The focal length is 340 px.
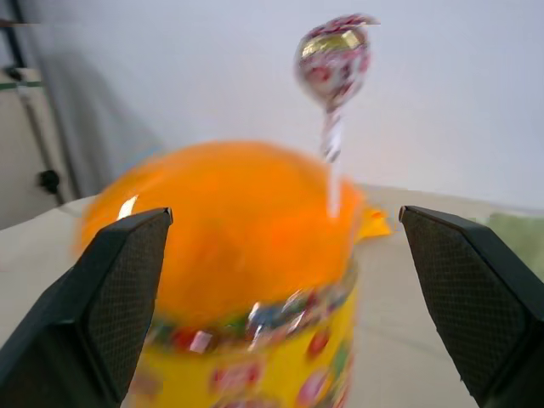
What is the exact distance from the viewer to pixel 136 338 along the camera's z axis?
0.08 metres

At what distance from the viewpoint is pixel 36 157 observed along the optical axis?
34.94 inches

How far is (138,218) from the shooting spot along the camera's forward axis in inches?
3.48

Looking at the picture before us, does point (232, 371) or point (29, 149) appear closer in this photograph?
point (232, 371)

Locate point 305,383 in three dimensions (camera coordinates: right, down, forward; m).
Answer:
(0.020, 0.091, 0.165)

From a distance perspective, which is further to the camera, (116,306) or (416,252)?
(416,252)

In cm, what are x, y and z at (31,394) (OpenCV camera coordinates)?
(-3.6, 3.0, 5.1)

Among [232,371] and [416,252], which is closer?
[416,252]

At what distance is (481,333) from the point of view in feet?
0.22

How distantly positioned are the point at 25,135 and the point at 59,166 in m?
0.11

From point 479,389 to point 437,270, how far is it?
0.086ft

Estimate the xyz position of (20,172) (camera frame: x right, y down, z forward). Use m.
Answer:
(-0.639, -0.073, 0.866)

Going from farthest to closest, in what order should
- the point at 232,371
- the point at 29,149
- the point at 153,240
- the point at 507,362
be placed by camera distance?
the point at 29,149, the point at 232,371, the point at 153,240, the point at 507,362

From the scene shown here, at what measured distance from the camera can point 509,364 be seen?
0.06m

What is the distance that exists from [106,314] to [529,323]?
0.07 m

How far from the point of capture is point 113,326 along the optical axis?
2.54 inches

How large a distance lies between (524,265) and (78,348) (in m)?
0.08

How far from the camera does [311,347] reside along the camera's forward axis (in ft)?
0.52

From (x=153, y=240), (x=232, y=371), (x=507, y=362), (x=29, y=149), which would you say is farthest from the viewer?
(x=29, y=149)

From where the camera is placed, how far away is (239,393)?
0.511 feet

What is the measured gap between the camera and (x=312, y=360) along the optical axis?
0.16 metres

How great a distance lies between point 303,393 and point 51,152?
3.192 ft

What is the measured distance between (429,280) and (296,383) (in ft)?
0.35
